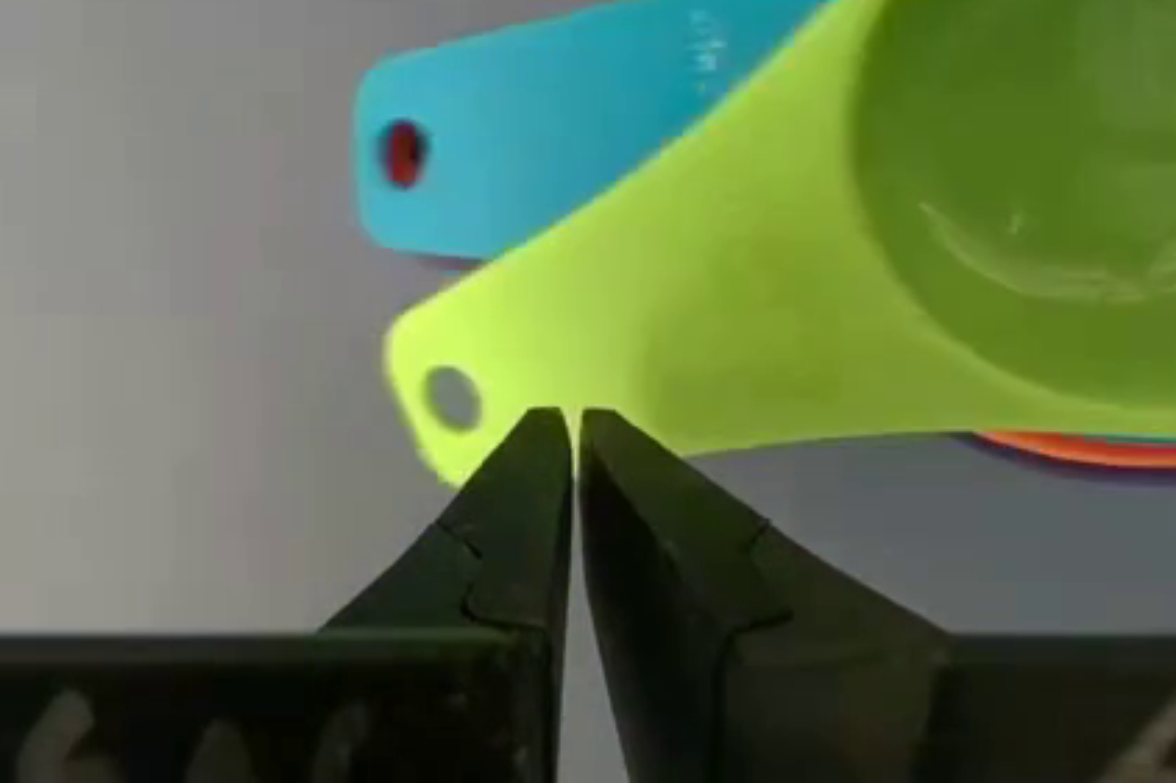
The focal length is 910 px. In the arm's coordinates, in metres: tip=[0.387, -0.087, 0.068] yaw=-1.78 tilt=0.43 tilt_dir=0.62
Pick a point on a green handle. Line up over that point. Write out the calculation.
Green handle: pixel (564, 349)
Going straight down, the gripper lands at: (659, 368)
Offset right in the image ≈ -0.004 m
Offset up in the image ≈ 0.010 m
Image right, in the arm's axes = (cos(yaw), sin(yaw)) = (cos(-1.78), sin(-1.78)) = (-0.208, -0.978)
Image up, in the arm's axes = (-sin(yaw), cos(yaw)) = (0.978, -0.208)
Move = offset right · image right + offset up · image up = -0.004 · (-0.208, -0.978) + 0.010 · (0.978, -0.208) = (0.011, 0.002) m
Target = tip + move = (0.387, -0.087) + (0.011, 0.002) = (0.398, -0.085) m
Distance to move = √(0.011² + 0.002²) = 0.011 m
Lined up before the move (within 0.02 m)? 0.011 < 0.02, so yes
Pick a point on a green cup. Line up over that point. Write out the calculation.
Green cup: pixel (1040, 87)
Going straight down, the gripper lands at: (659, 368)
Offset right in the image ≈ 0.053 m
Offset up in the image ≈ 0.044 m
Image right, in the arm's axes = (cos(yaw), sin(yaw)) = (cos(-1.78), sin(-1.78)) = (-0.208, -0.978)
Image up, in the arm's axes = (-sin(yaw), cos(yaw)) = (0.978, -0.208)
Move = offset right · image right + offset up · image up = 0.053 · (-0.208, -0.978) + 0.044 · (0.978, -0.208) = (0.032, -0.061) m
Target = tip + move = (0.387, -0.087) + (0.032, -0.061) = (0.419, -0.148) m
Distance to move = √(0.032² + (-0.061)²) = 0.069 m
Lined up before the move (within 0.02 m)? 0.069 ≥ 0.02, so no
